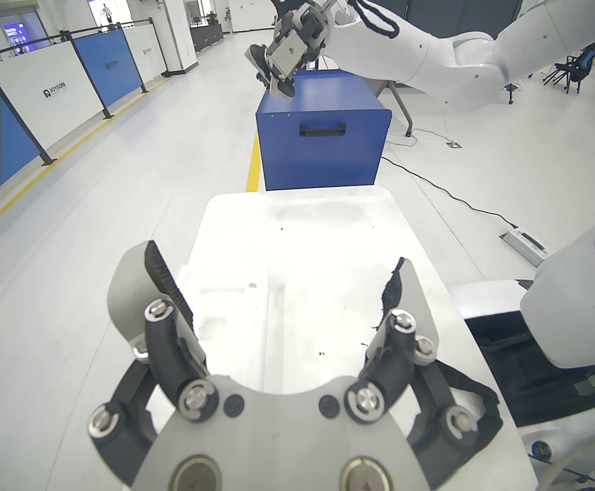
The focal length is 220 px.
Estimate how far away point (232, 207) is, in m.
0.711
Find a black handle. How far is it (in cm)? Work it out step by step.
Location: (304, 132)
Endpoints: (299, 131), (346, 129)
Size in the image = sqrt((346 - 299)**2 + (131 - 129)**2) = 47 px
True size ~ 14.1 cm
Distance from the camera = focal length * true size / size in the image = 220 * 14.1 / 47 = 66.0 cm
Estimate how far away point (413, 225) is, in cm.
150.5
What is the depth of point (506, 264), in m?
1.248
